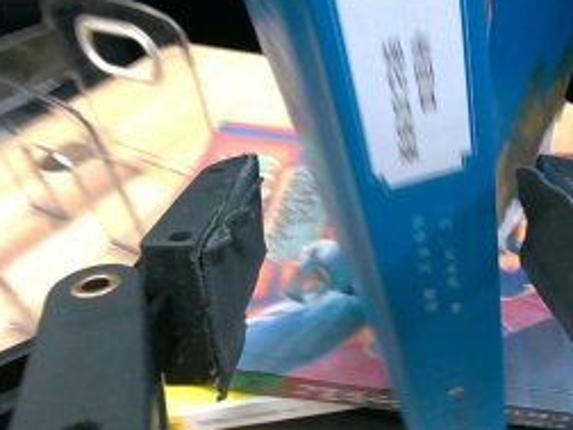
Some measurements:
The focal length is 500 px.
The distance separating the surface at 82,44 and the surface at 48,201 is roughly 127 mm.
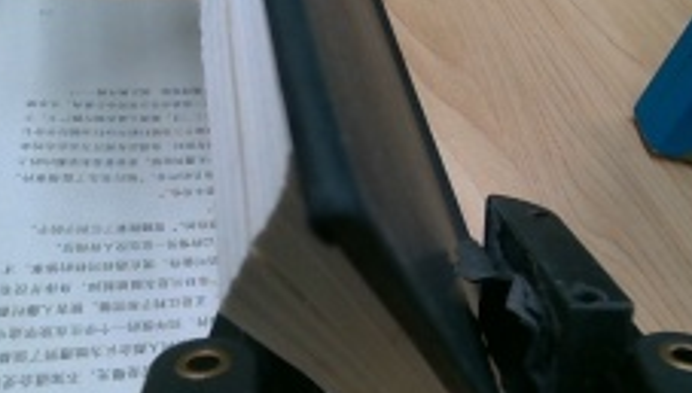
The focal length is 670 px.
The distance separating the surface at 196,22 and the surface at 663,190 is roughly 204 mm.
